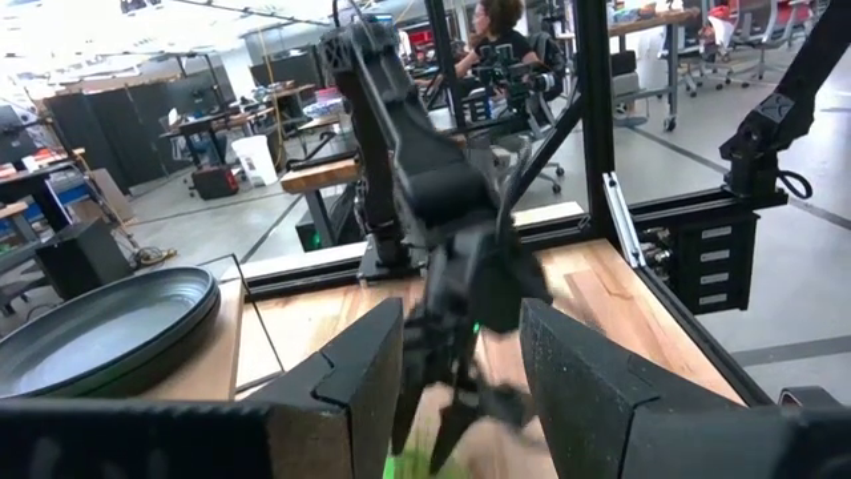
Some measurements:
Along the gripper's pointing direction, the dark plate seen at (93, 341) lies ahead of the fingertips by 25.0cm.
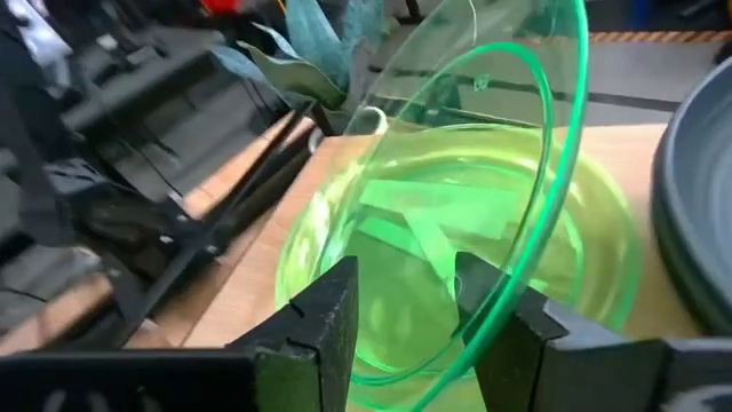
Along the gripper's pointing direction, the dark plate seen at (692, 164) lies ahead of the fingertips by 1.7cm.
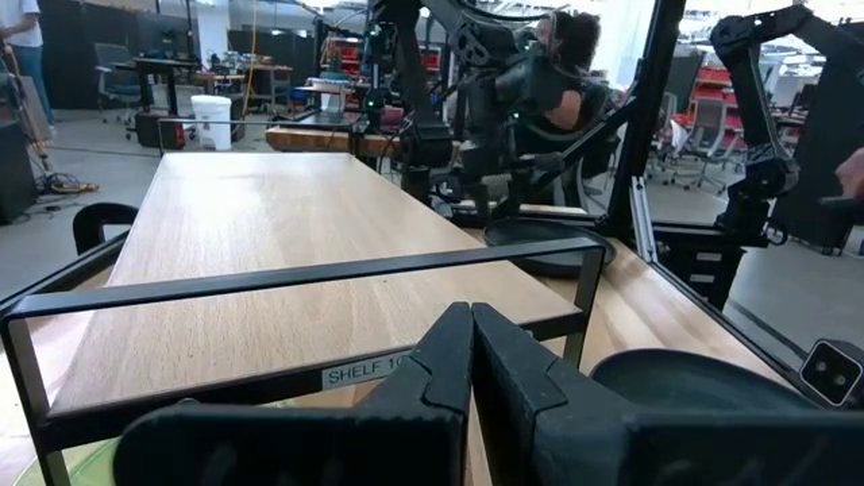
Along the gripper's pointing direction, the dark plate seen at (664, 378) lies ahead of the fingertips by 22.9cm.
